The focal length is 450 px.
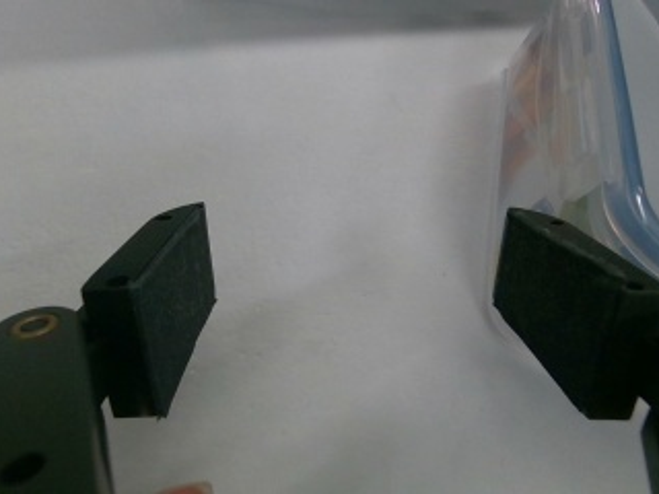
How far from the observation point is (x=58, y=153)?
0.484 ft

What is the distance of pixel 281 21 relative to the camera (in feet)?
0.704

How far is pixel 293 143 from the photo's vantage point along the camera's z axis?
0.183 meters

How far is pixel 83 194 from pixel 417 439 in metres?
0.133

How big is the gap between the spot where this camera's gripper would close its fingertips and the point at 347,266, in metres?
0.058

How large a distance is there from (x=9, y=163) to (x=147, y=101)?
0.169 feet

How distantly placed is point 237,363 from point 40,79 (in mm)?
124

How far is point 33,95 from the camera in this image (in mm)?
154

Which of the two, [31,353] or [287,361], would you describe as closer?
[31,353]

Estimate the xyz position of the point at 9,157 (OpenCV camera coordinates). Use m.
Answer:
(-0.102, -0.029, 0.141)

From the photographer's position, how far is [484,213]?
0.200 metres

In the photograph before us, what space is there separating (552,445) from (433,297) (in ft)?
0.214

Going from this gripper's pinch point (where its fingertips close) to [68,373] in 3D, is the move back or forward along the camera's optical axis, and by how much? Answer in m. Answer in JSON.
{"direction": "back", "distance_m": 0.046}

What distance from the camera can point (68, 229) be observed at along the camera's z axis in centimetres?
13.7

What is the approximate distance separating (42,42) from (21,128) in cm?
4.2

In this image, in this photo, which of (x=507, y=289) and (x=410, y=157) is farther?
(x=410, y=157)

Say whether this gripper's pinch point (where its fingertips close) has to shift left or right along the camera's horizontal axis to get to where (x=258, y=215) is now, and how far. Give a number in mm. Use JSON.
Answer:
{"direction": "left", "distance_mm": 30}

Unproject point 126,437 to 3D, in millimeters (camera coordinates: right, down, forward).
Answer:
(-54, 51, 117)

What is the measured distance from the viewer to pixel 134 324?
0.072 meters

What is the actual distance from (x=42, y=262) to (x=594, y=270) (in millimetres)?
140

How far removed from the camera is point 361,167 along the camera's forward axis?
18.8 cm

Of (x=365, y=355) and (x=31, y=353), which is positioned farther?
(x=365, y=355)

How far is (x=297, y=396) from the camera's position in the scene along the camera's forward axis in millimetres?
137

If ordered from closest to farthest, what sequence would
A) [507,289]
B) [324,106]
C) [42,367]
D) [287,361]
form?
1. [42,367]
2. [507,289]
3. [287,361]
4. [324,106]

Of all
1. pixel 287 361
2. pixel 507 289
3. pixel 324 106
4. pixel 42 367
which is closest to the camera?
pixel 42 367

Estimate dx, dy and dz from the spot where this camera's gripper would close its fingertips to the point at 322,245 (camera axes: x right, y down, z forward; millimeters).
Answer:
(-6, 4, 57)

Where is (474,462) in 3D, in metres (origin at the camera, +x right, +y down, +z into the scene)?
(0.047, 0.070, 0.144)
